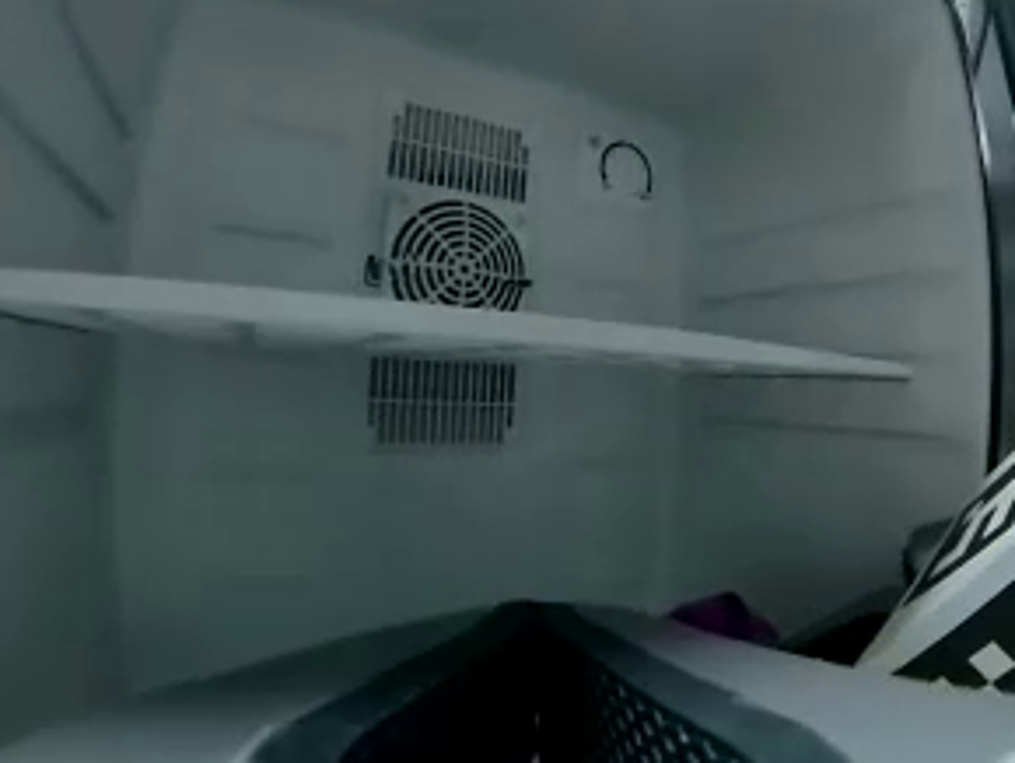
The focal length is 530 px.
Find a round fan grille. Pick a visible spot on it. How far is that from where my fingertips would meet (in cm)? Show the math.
Where the fingertips would meet: at (570, 591), depth ≈ 11.0 cm
Round fan grille: at (456, 260), depth ≈ 29.3 cm
Forward = object depth - fingertip depth = 29.3 - 11.0 = 18.3 cm
Right of the fingertips ≈ -5.2 cm
Down from the fingertips ≈ -10.3 cm
Straight-line distance = √(forward² + right² + down²) = √(18.3² + (-5.2)² + (-10.3)²) = 21.6 cm
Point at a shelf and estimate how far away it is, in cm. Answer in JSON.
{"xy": [400, 316], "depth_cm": 12.8}
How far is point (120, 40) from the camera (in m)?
0.156
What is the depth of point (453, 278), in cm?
29.1
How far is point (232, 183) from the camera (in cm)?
24.3
